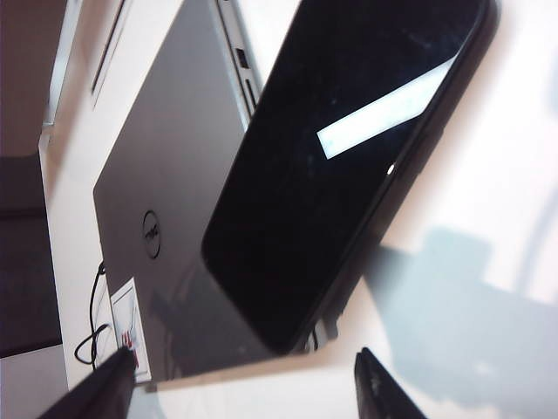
Cam-frame fingertip up/down to face the phone at (370,76): up
gripper lateral delta to the white rectangular sticker at (128,329) (millimeters): 149 to the left
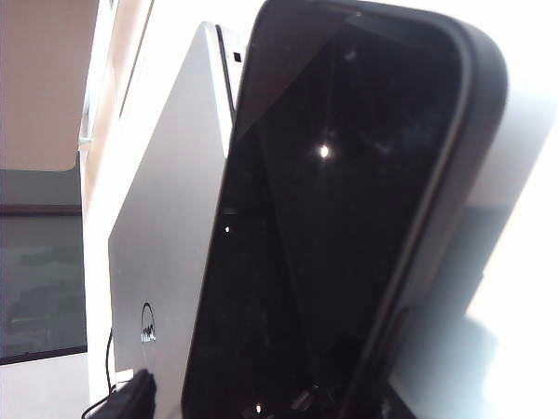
gripper lateral delta to the silver laptop (millimeters): 77 to the left
